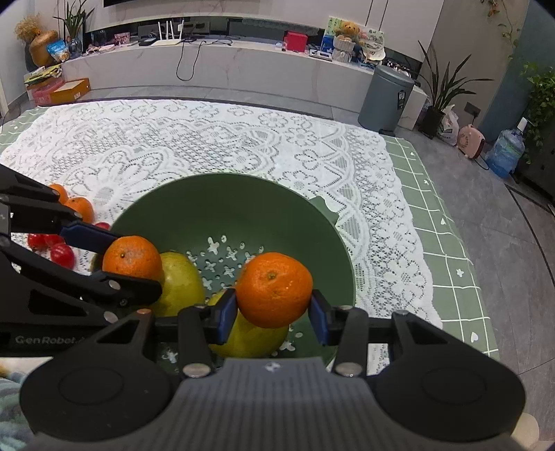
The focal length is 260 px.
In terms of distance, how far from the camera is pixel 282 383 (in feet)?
0.162

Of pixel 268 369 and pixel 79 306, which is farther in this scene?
pixel 79 306

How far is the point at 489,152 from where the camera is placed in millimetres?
1566

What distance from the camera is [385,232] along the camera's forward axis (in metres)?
0.330

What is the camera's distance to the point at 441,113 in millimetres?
1440

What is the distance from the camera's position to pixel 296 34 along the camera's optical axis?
1304mm

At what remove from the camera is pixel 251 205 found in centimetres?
24.8

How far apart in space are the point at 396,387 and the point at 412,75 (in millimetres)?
2089

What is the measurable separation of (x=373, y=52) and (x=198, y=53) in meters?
1.154

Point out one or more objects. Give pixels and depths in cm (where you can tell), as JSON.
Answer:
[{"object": "bowl", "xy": [243, 194], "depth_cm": 24.3}, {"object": "lace", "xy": [208, 139]}]

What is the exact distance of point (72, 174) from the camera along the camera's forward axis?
323 millimetres

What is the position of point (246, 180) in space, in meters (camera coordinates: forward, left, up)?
(0.237, 0.025, 0.049)

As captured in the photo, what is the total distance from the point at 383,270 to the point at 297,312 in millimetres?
201

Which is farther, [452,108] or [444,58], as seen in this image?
[452,108]

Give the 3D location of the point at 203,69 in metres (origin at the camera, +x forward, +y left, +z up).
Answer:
(1.406, 0.457, 1.070)

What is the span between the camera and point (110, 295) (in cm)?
10.2

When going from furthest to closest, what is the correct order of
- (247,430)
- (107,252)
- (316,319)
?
(107,252) > (316,319) > (247,430)

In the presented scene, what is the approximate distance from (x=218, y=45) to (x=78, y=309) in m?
1.743
